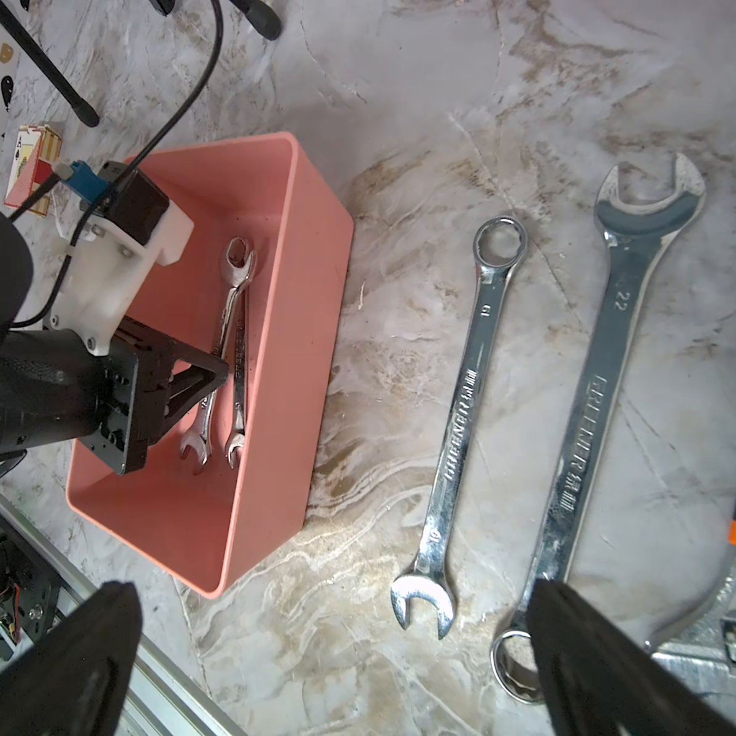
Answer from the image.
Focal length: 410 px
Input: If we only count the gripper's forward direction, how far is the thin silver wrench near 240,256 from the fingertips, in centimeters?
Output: Roughly 26.7 centimeters.
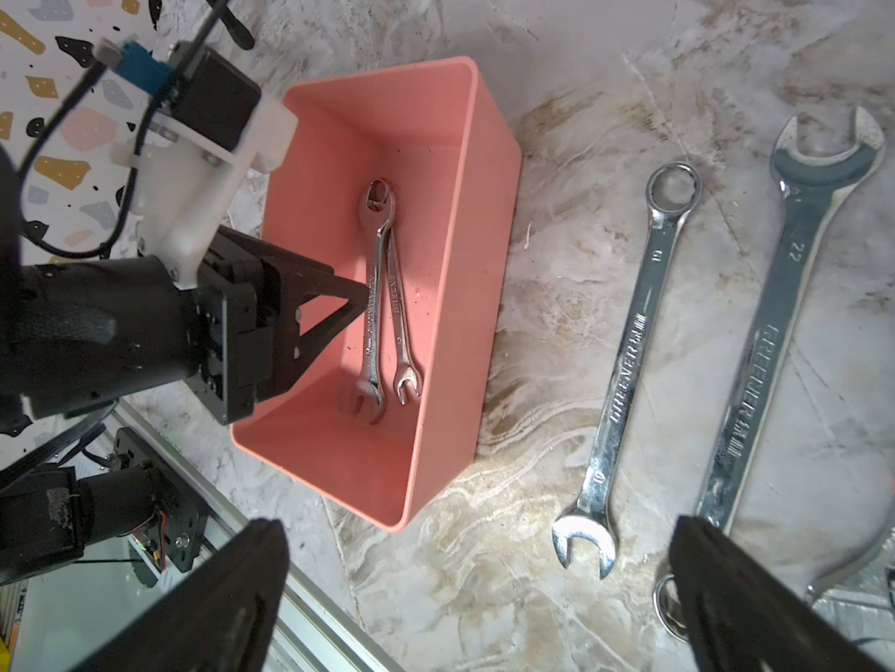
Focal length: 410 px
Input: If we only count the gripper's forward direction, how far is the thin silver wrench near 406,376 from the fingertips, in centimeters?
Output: Roughly 19.1 centimeters.
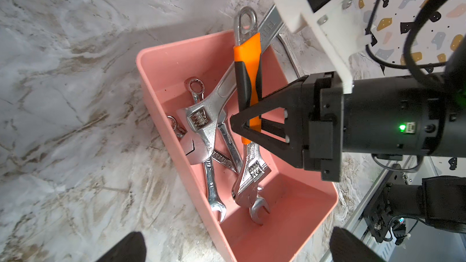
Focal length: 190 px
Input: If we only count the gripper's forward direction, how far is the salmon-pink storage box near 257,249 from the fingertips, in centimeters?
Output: Roughly 8.4 centimeters.
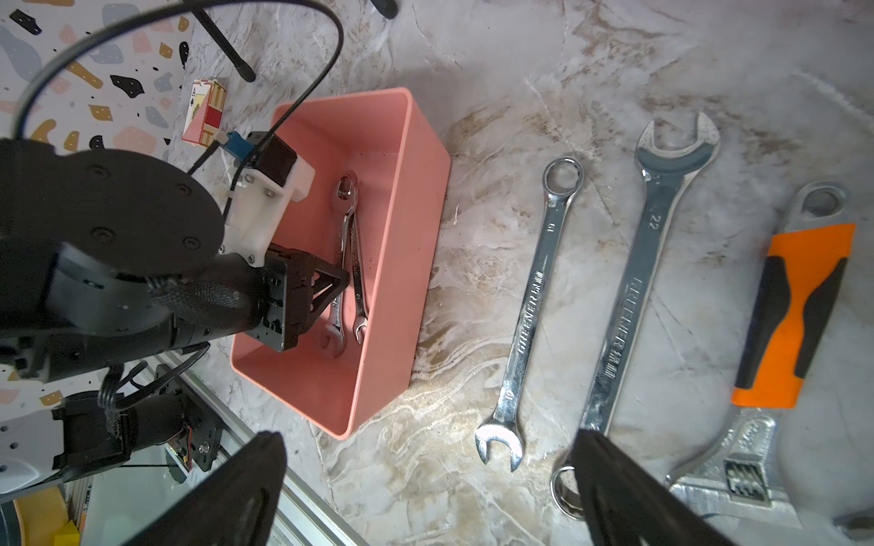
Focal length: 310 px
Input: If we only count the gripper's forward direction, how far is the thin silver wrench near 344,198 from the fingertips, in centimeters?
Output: Roughly 26.1 centimeters.
